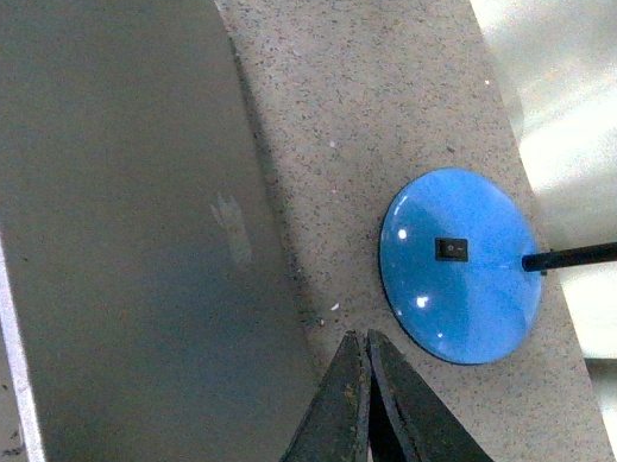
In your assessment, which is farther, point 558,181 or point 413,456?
point 558,181

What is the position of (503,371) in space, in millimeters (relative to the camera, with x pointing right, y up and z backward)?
(141, -102, -338)

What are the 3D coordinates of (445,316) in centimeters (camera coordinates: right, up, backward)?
(8.9, -5.6, -30.5)

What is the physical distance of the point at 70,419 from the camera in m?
0.081

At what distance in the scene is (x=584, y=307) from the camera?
0.375 meters

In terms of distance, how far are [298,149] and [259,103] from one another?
38mm

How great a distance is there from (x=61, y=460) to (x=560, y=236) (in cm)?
41.4

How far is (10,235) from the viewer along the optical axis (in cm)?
8.1

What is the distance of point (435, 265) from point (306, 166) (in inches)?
4.15

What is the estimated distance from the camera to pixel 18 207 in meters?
0.084

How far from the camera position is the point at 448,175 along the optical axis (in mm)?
343

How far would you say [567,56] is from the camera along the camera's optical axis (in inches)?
15.89

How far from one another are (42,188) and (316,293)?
0.695ft

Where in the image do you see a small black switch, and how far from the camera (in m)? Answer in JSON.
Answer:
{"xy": [452, 248], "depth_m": 0.297}

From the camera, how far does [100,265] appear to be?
102 mm

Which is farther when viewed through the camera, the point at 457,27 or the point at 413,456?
the point at 457,27

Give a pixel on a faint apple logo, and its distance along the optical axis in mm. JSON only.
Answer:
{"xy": [232, 226], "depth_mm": 203}

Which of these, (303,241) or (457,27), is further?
(457,27)

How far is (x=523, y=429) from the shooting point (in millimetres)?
334
